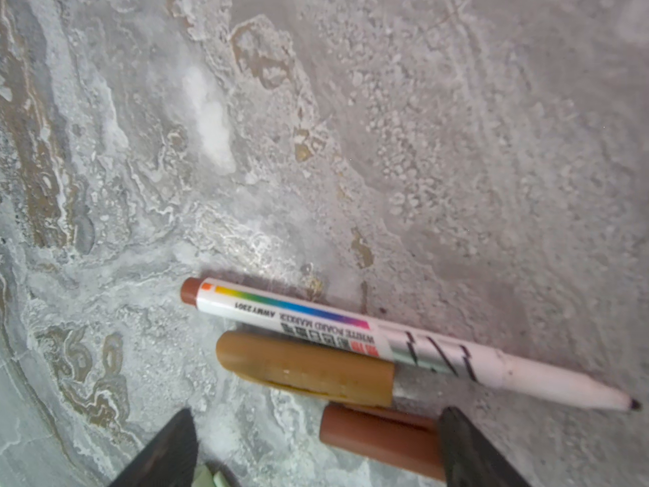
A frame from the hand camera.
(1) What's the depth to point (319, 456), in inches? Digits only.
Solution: 4.8
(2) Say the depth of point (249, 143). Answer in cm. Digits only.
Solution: 10.6
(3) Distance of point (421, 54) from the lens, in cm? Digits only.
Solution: 8.9
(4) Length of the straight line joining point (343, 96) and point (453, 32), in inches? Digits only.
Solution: 1.2
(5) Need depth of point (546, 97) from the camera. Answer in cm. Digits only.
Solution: 8.4
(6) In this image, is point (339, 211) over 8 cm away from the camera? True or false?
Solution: True.
